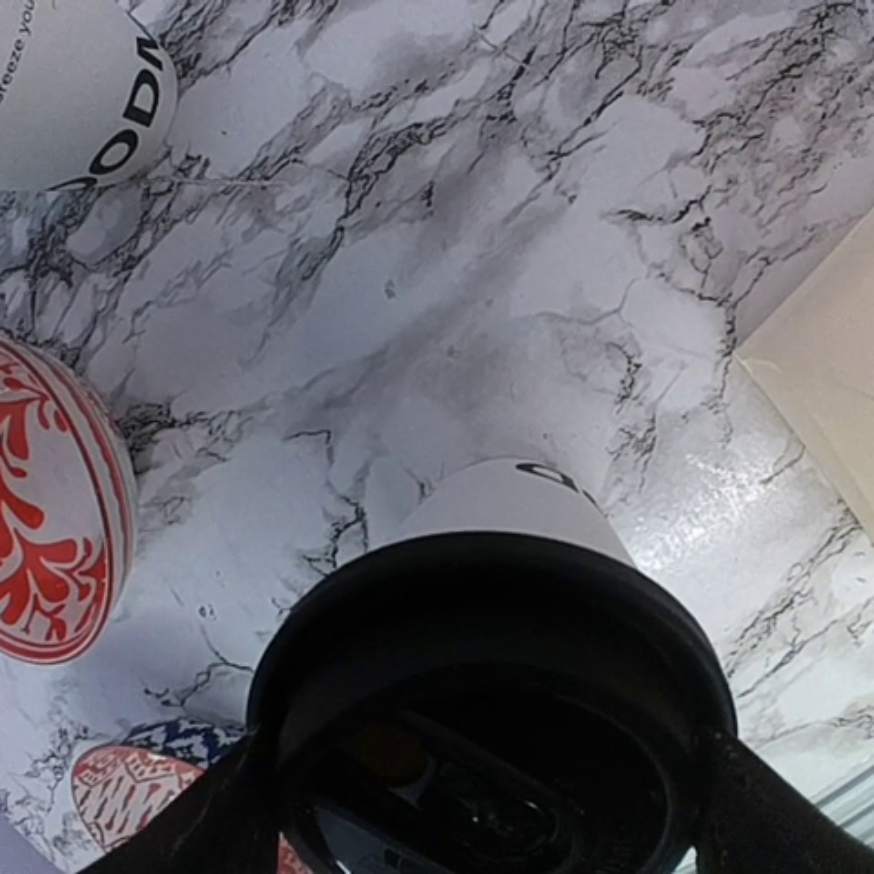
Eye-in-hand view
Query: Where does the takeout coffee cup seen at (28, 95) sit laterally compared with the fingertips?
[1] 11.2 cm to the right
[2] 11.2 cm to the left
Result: [2]
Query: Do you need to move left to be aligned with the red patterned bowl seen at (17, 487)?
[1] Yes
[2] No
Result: [1]
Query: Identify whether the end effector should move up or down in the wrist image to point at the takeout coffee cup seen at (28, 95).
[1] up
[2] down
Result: [1]
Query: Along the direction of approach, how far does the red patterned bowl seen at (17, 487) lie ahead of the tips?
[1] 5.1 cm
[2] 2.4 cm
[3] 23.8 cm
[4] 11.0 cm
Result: [4]
